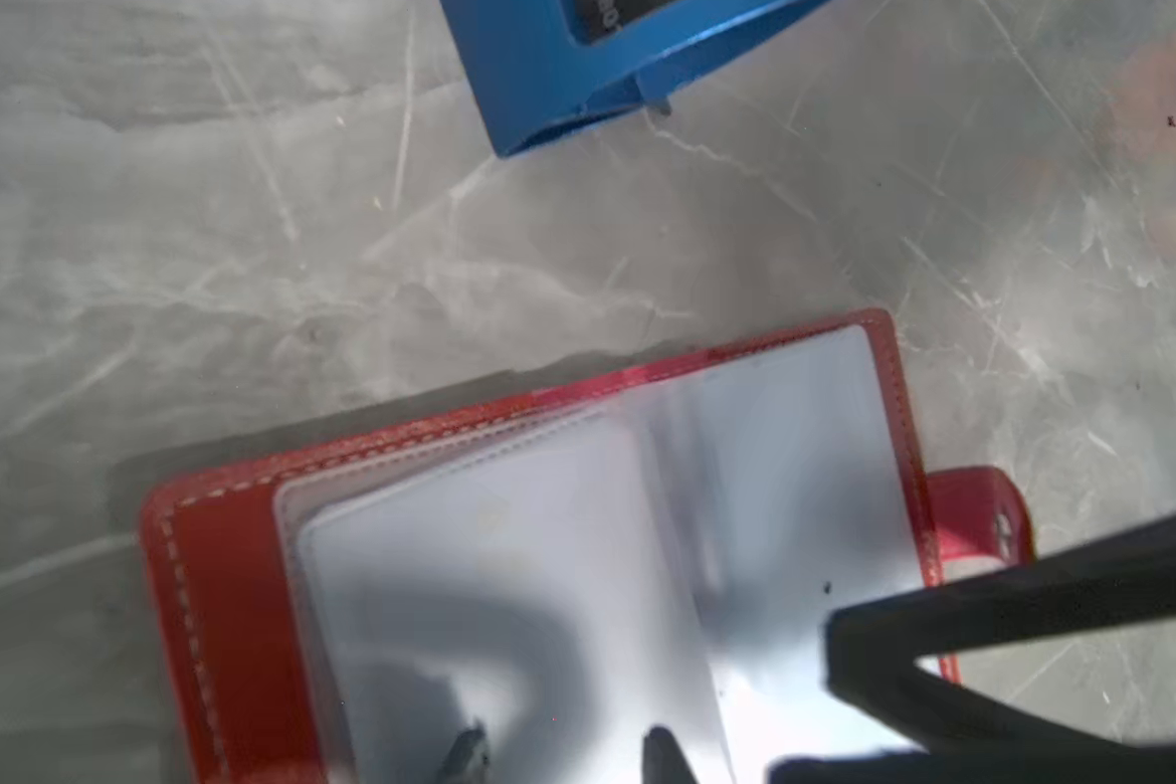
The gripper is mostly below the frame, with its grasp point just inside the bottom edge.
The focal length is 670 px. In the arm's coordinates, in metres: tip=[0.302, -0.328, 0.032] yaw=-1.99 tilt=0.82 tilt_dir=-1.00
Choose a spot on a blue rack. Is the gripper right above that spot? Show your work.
Blue rack: pixel (510, 15)
Spot straight below the gripper: (522, 724)
Gap right in the picture ≈ -0.013 m
Gap up in the picture ≈ 0.106 m
Picture right, in the arm's axes = (cos(yaw), sin(yaw)) = (cos(-1.99), sin(-1.99)) = (-0.407, -0.913)
Picture up, in the arm's axes = (-sin(yaw), cos(yaw)) = (0.913, -0.407)
Move = gap right × picture right + gap up × picture up = -0.013 × (-0.407, -0.913) + 0.106 × (0.913, -0.407) = (0.102, -0.031) m
Target = tip + move = (0.302, -0.328) + (0.102, -0.031) = (0.404, -0.359) m
Length of the move = √(0.102² + (-0.031)²) = 0.107 m
Lined up (within 0.02 m)? 0.107 ≥ 0.02, so no
